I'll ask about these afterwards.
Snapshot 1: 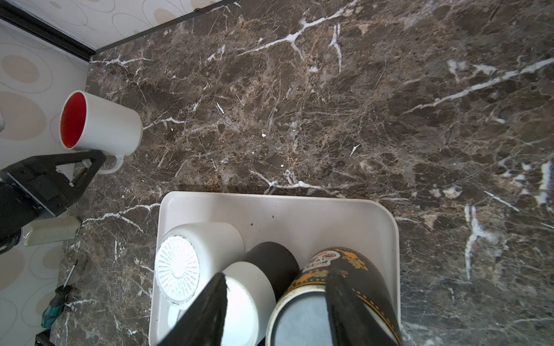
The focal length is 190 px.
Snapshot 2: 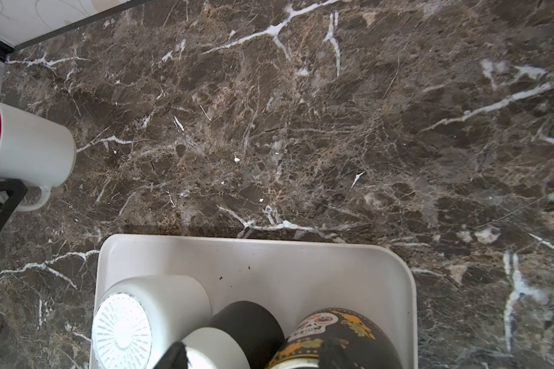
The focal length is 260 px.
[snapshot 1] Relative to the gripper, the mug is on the left.
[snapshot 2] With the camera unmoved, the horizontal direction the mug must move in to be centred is right.
